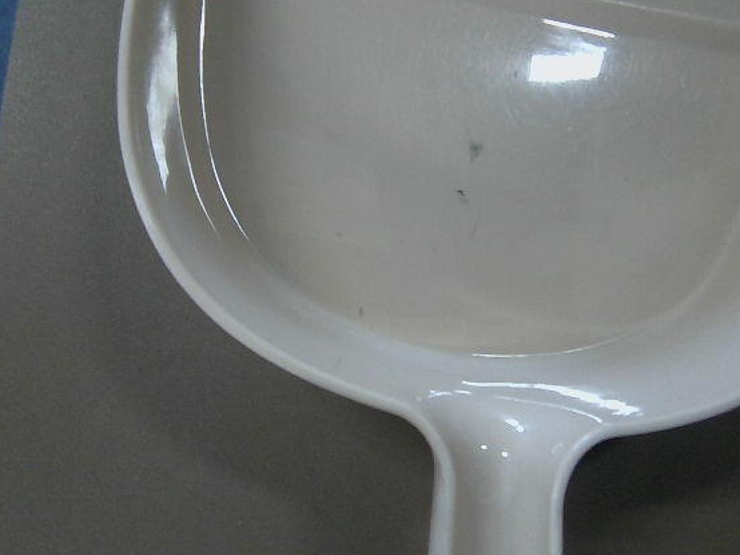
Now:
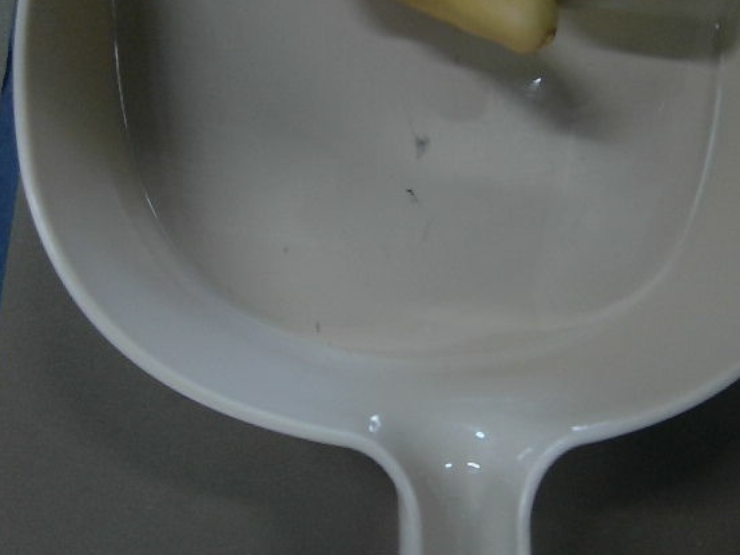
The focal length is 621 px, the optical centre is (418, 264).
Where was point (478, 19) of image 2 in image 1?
moved
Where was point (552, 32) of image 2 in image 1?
moved
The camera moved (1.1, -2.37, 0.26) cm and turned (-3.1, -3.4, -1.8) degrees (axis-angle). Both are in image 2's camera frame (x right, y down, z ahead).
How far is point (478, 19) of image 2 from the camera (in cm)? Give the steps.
Same point in image 1: it moved, so can't triangulate
Estimated depth: about 17.5 cm
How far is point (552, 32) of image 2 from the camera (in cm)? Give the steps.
Same point in image 1: it moved, so can't triangulate
Estimated depth: about 17.4 cm
